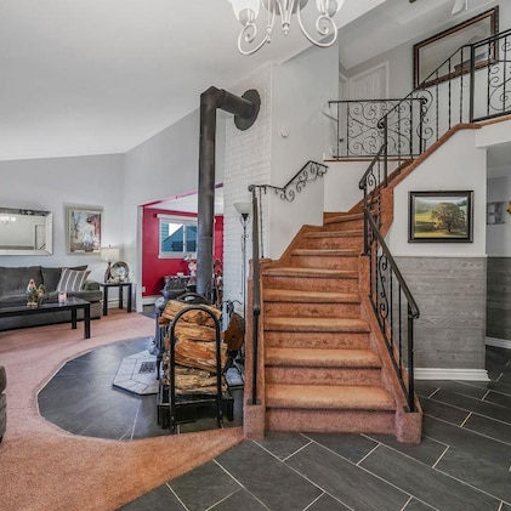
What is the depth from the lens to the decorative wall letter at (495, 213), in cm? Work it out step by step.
Edges: (496, 201), (496, 224)
Actual size across the view ≈ 32.7 cm
Size in the image = 224 − 201 = 23 px
Focal length ≈ 320 px
Distance from the camera = focal length × actual size / size in the image = 320 × 32.7 / 23 = 455.0 cm
